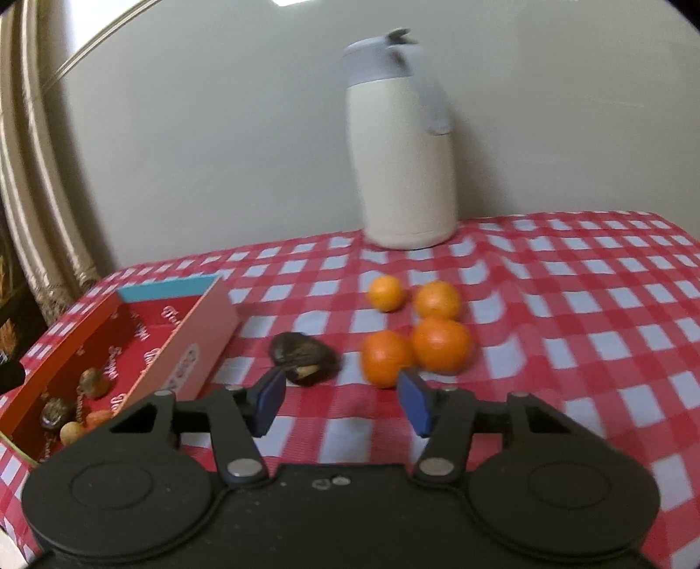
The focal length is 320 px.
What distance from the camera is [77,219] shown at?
0.616 m

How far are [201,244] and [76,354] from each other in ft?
1.233

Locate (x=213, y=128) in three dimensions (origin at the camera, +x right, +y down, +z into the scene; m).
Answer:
(-0.220, -0.291, 0.475)

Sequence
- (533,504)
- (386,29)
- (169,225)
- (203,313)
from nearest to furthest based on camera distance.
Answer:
(533,504), (203,313), (386,29), (169,225)

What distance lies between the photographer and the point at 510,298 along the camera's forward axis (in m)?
0.251

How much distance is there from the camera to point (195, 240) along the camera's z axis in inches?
23.48

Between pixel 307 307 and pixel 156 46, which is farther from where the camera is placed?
pixel 156 46

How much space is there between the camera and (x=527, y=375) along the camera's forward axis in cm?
18.4

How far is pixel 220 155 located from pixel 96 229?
420mm

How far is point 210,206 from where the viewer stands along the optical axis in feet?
1.816

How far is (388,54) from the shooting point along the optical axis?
0.927 feet

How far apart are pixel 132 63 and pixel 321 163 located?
454 millimetres

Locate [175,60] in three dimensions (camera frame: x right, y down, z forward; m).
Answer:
(-0.296, -0.423, 0.409)

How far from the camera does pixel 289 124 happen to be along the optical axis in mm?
460

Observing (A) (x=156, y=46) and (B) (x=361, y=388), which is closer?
(B) (x=361, y=388)

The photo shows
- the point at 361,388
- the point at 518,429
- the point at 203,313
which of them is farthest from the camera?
the point at 203,313

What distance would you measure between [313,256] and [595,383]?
36.0 cm

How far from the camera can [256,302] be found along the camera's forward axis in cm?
36.1

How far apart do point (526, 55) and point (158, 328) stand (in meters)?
0.645

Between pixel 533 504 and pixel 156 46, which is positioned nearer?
pixel 533 504

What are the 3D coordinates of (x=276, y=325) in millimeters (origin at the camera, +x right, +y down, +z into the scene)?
(-64, 27, 314)

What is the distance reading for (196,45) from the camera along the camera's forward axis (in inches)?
15.51

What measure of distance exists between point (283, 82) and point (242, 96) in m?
0.073
